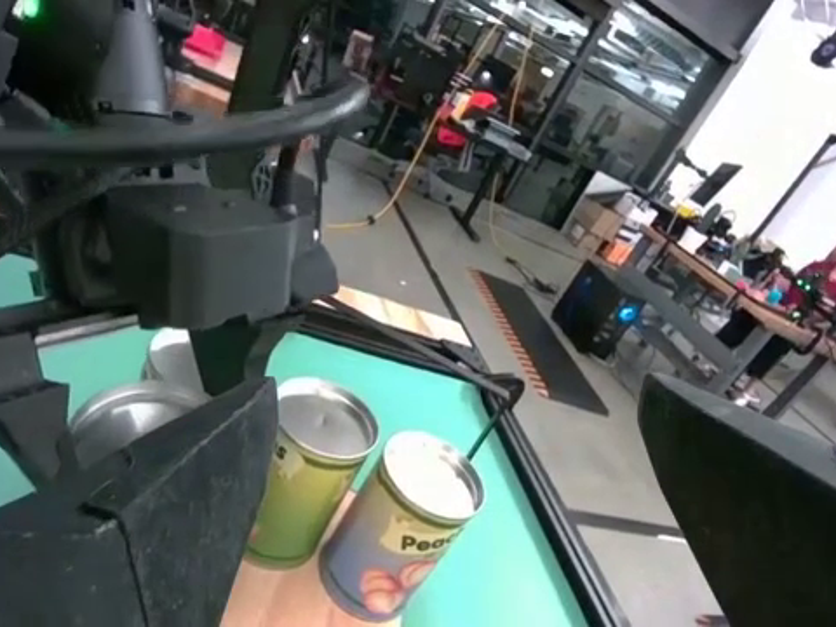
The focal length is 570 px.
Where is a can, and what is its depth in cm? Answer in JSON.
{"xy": [413, 507], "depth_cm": 31.2}
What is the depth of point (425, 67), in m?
3.913
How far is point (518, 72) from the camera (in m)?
4.580
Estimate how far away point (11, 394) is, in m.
0.172
